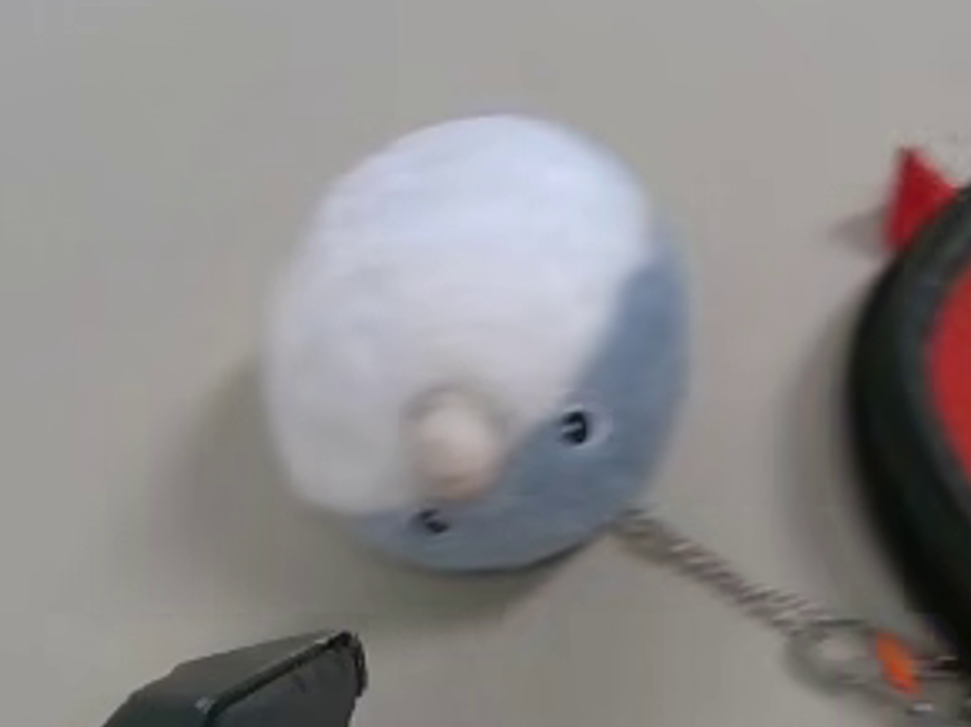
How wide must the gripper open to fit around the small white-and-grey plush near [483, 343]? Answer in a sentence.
Width-wise, the small white-and-grey plush near [483, 343] comes in at 6.9 cm.
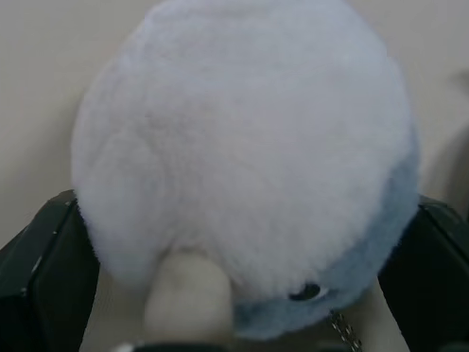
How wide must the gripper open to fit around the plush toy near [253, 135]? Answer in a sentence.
Width-wise, the plush toy near [253, 135] comes in at 6.8 cm.
